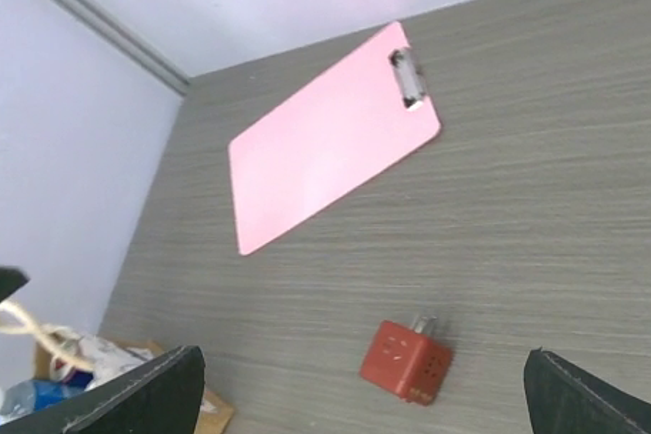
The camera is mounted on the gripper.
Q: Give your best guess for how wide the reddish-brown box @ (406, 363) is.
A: 72 millimeters
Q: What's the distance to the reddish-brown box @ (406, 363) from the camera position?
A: 485 millimeters
